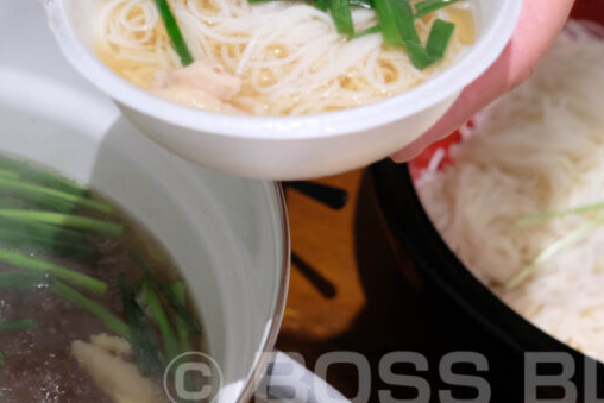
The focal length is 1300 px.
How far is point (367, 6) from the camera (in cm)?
37.0
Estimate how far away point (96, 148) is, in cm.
44.2
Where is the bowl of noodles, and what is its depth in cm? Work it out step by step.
Location: (283, 6)
Edge pixels: (45, 6), (521, 2)
Size in pixels = √((521 − 45)² + (6 − 2)²) = 476 px
True size ≈ 13.5 cm
Depth = focal length × true size / size in pixels = 1300 × 13.5 / 476 = 36.9 cm
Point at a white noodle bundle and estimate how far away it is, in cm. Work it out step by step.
Location: (270, 32)
Edge pixels: (98, 20), (467, 43)
Size in pixels = √((467 − 98)² + (43 − 20)²) = 370 px
True size ≈ 10.5 cm
Depth = focal length × true size / size in pixels = 1300 × 10.5 / 370 = 36.9 cm
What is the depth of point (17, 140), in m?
0.46
